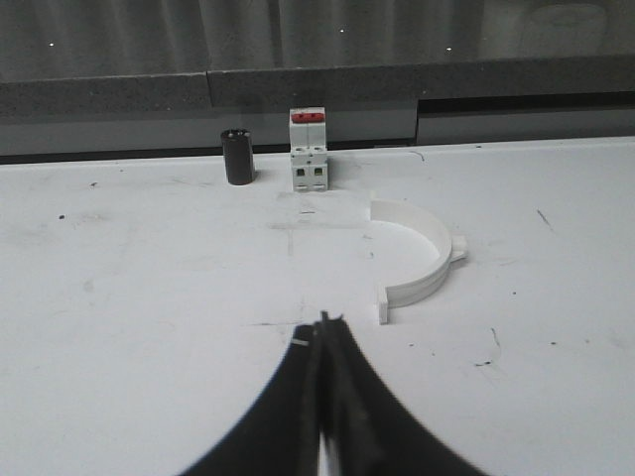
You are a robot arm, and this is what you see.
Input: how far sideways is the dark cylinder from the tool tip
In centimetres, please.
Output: 8.3 left
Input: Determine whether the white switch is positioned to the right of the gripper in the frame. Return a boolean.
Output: False
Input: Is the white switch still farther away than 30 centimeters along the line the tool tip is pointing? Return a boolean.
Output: True
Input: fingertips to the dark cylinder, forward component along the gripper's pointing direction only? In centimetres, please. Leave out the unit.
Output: 38.2
